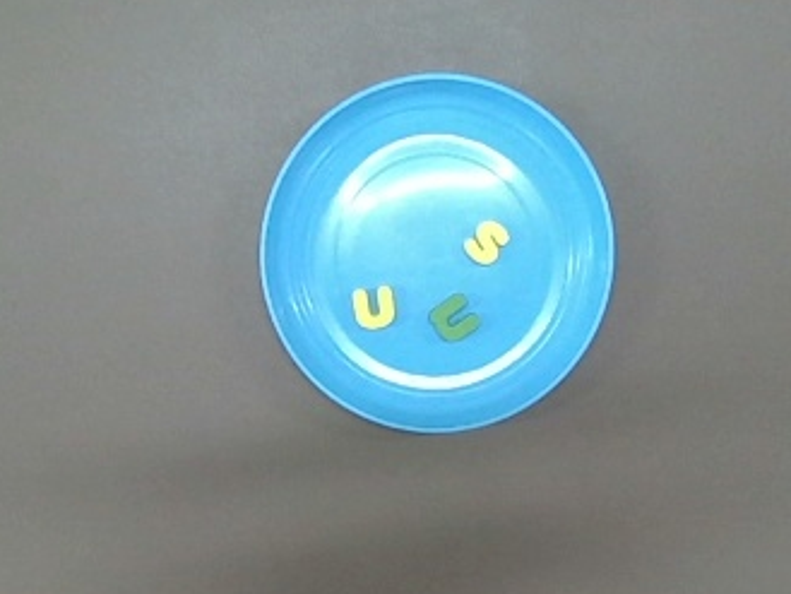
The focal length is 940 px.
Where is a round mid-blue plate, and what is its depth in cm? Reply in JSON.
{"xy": [433, 229], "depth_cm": 53.4}
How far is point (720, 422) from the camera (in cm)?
56.2
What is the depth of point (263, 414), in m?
0.564
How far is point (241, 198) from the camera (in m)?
0.538
